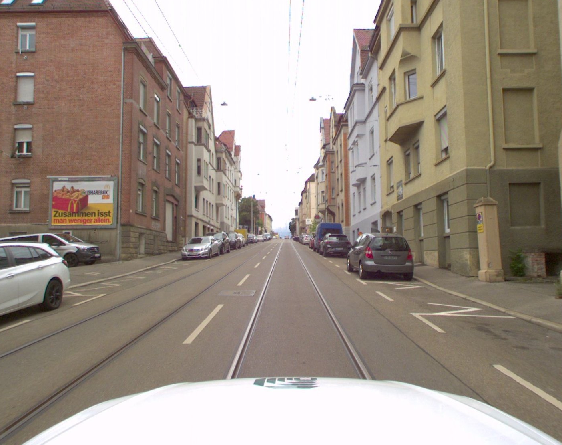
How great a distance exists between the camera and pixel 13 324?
6.68 m

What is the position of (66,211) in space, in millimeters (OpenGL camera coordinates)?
(-12347, 608, -22322)

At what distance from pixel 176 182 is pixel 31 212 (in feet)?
37.1

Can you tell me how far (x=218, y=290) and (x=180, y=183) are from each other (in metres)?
24.5

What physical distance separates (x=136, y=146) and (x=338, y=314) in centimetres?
1981

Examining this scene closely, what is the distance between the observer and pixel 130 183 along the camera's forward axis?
22.5 meters

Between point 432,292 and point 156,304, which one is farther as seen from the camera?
point 432,292

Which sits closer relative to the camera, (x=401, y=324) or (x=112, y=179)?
(x=401, y=324)

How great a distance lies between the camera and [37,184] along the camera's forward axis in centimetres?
2255

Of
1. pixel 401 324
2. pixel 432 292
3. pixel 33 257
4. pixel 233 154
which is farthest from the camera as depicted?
pixel 233 154

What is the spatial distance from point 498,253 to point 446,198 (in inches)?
158

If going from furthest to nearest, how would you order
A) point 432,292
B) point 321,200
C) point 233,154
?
1. point 233,154
2. point 321,200
3. point 432,292

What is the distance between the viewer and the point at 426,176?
16.7m

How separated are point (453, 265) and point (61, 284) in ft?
40.1

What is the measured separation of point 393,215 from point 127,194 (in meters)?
15.2

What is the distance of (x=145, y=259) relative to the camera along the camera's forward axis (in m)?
23.1

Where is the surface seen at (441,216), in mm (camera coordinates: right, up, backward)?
(6136, 219, -14872)

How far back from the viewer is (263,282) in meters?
11.9

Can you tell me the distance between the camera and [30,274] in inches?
294

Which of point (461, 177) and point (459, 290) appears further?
point (461, 177)

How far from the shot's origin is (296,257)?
79.7 ft

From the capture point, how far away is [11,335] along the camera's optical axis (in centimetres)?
590

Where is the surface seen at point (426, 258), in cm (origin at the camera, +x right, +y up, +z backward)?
(619, -153, -1660)
